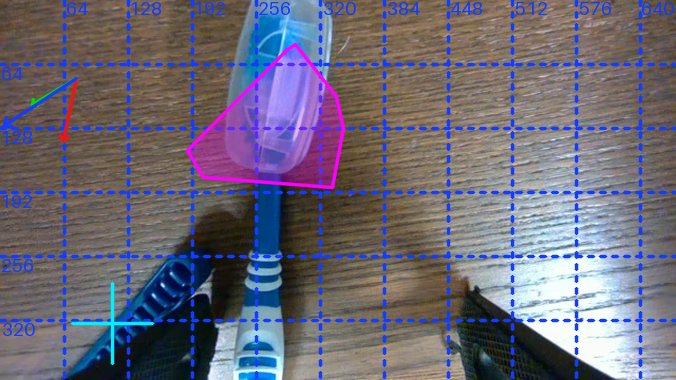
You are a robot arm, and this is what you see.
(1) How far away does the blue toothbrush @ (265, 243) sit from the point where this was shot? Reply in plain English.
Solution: Its depth is about 87 millimetres.
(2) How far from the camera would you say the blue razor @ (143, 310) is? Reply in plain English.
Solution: The blue razor @ (143, 310) sits about 98 millimetres away.
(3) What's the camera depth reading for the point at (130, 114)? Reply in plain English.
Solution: Estimated at 89 millimetres.
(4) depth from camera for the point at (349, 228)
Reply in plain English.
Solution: It's 94 millimetres away.
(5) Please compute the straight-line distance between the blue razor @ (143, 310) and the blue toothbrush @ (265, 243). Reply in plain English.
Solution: Estimated: 45 millimetres.
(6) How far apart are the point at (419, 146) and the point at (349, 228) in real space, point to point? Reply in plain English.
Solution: Roughly 29 millimetres in a straight line.
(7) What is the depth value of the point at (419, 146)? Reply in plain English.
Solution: I'd estimate 89 millimetres.
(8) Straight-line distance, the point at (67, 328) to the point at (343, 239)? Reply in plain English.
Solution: I'd say 89 millimetres.
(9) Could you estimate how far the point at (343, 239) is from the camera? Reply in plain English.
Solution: 94 millimetres, roughly.
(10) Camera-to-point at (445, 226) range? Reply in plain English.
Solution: I'd estimate 93 millimetres.
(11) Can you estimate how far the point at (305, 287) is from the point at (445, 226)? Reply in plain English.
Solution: It's about 42 millimetres.
